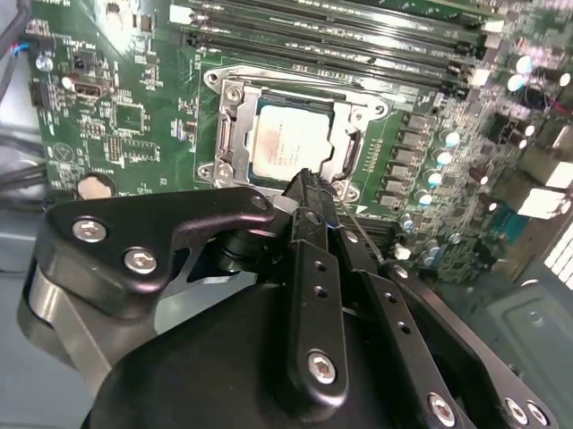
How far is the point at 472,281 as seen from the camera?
272 mm

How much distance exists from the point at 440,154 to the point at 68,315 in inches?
7.90

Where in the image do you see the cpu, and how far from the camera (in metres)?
(289, 138), 0.200 metres

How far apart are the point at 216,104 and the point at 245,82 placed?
2.1cm

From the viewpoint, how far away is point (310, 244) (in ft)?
0.326

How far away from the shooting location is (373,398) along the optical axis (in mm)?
69

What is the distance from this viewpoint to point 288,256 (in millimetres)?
98

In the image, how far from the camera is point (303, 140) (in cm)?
20.1

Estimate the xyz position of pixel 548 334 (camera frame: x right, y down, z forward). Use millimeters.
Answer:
(140, 65, 187)

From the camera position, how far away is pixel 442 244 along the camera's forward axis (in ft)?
0.827

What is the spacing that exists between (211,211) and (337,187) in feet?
0.445

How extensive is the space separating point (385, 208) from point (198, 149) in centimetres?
12.5

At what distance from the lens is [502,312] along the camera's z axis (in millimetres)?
211

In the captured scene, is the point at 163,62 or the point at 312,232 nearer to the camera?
the point at 312,232

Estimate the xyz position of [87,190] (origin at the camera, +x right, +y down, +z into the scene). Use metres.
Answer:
(-0.122, -0.014, 0.218)

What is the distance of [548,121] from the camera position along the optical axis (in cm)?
20.3

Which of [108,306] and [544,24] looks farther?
[544,24]

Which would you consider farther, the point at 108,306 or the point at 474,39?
the point at 474,39
